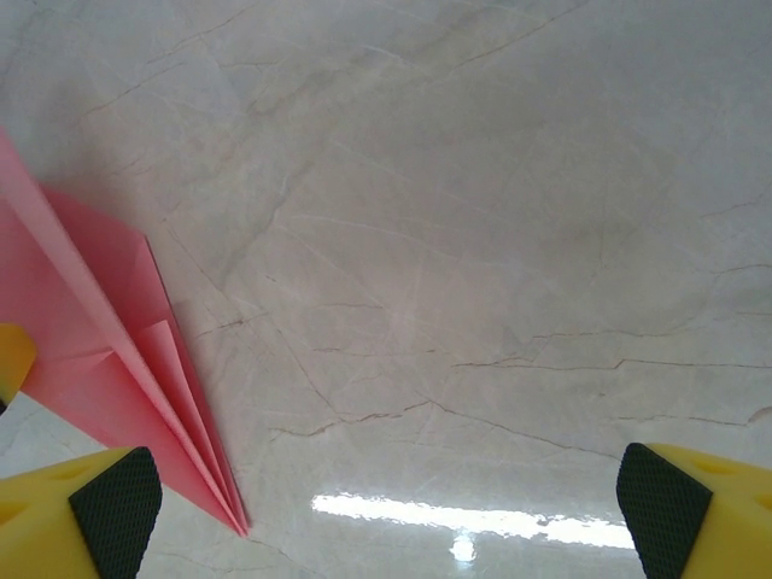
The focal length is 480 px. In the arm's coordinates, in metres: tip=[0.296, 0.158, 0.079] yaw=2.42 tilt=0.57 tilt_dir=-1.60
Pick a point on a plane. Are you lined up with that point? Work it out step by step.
Plane: at (109, 362)
Going straight down, the gripper lands at: (466, 389)
Gap right in the picture ≈ -0.170 m
Gap up in the picture ≈ 0.000 m
Picture right, in the arm's axes = (cos(yaw), sin(yaw)) = (cos(2.42), sin(2.42)) = (-0.751, 0.661)
Picture up, in the arm's axes = (-sin(yaw), cos(yaw)) = (-0.661, -0.751)
Move = gap right × picture right + gap up × picture up = -0.170 × (-0.751, 0.661) + 0.000 × (-0.661, -0.751) = (0.128, -0.112) m
Target = tip + move = (0.296, 0.158) + (0.128, -0.112) = (0.424, 0.046) m
Distance to move = √(0.128² + (-0.112)²) = 0.170 m
Lined up (within 0.02 m)? 0.170 ≥ 0.02, so no
